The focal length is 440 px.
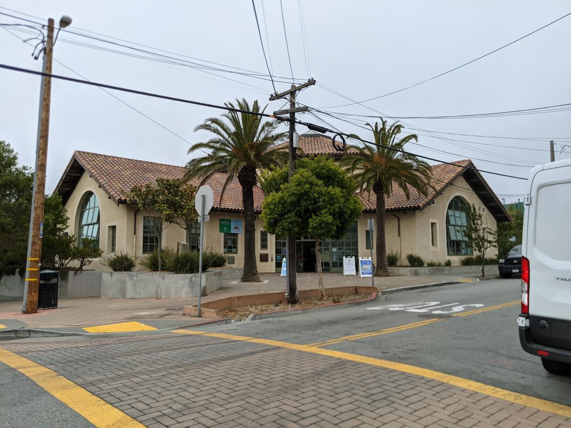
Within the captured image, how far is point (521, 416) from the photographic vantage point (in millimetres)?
4320

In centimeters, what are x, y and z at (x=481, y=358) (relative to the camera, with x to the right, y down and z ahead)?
(294, 217, 653)

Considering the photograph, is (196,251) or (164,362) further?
(196,251)

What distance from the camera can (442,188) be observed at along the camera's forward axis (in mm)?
28047

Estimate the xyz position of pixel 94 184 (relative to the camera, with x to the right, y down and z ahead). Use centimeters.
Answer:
(-1120, -171, 2552)

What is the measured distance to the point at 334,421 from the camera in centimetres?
420

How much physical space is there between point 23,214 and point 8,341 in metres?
13.5

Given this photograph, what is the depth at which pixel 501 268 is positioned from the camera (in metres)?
24.5

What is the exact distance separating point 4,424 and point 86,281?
1604 centimetres

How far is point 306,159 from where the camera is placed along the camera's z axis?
47.5 ft

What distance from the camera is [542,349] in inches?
188

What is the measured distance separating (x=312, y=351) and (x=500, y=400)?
3.04 meters

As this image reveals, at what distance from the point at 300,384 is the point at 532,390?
9.01ft

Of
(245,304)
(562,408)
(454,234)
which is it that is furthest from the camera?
(454,234)

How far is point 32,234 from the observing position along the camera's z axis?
522 inches

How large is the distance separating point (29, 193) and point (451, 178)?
2504 centimetres

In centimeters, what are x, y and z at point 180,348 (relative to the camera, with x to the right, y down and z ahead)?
(-185, 237, 768)

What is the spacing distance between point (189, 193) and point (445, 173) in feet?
64.2

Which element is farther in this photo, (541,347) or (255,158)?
(255,158)

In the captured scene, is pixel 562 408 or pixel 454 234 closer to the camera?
pixel 562 408

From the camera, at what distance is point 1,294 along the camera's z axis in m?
23.6

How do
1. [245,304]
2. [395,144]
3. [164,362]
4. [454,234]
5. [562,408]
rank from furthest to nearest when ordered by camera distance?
[454,234] > [395,144] > [245,304] > [164,362] > [562,408]

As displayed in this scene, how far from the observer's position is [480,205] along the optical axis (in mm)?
34844
